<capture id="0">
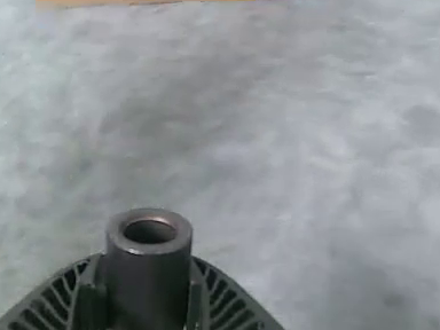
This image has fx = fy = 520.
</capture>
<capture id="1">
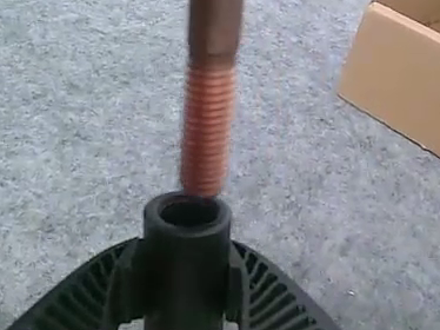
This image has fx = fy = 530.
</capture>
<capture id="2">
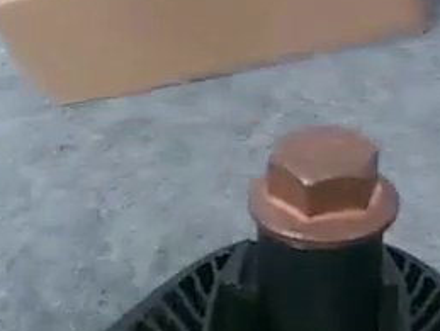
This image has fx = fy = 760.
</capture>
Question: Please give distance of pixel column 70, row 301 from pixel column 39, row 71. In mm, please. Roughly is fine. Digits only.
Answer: 116

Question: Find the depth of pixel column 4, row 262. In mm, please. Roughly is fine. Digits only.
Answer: 341

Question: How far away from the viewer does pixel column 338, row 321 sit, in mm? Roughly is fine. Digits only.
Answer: 117

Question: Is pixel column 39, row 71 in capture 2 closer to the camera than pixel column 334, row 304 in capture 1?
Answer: No

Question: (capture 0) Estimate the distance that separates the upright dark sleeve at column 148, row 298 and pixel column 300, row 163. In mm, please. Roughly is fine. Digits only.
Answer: 161

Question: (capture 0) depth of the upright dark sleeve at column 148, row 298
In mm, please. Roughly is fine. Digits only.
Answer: 114

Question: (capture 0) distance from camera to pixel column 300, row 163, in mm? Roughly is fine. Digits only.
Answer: 261

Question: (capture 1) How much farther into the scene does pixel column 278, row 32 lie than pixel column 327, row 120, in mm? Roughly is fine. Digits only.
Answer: 62

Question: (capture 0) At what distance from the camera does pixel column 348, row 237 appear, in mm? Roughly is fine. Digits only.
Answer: 237

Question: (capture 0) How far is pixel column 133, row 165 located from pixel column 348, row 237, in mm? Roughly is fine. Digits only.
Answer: 114

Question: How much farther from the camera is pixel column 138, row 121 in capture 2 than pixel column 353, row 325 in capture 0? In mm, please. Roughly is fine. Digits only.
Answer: 147

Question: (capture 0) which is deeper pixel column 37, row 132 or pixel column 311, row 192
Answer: pixel column 37, row 132

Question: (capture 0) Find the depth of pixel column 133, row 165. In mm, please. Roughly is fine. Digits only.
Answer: 273

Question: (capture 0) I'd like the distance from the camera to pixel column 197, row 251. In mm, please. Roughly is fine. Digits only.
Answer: 243

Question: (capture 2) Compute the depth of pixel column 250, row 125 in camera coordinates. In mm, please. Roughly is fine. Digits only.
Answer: 334

